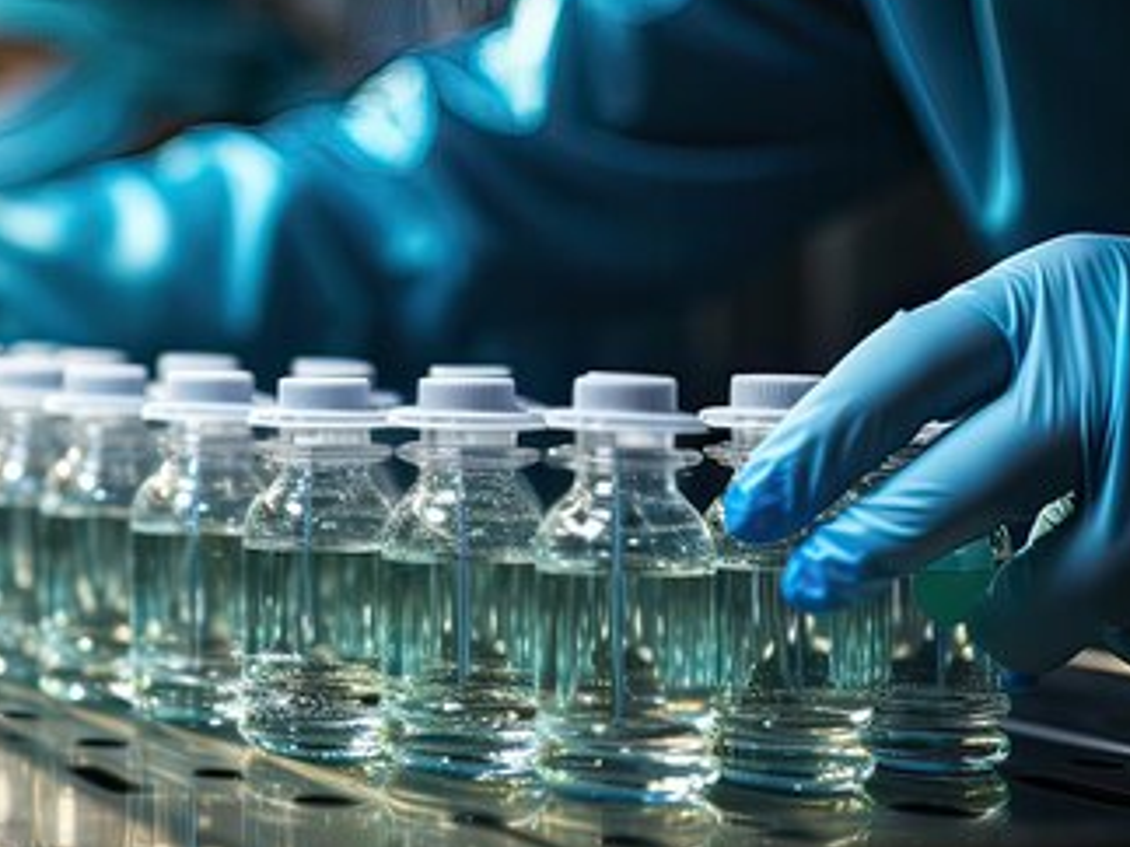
width of the glass vial located at column 781, row 645, in cm? Return JSON.
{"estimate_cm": 4.0}
Can you tell me whether the blue surgical mask located at column 22, row 127 or the white vial cap located at column 624, row 404 is closer to the camera? Return JSON.
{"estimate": "white vial cap"}
Report the longest visible dimension of the white vial cap located at column 624, row 404. Use cm. Return JSON.
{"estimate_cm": 3.5}
longest dimension the glass vial located at column 781, row 645
Use cm. Return JSON.
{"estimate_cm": 10.0}
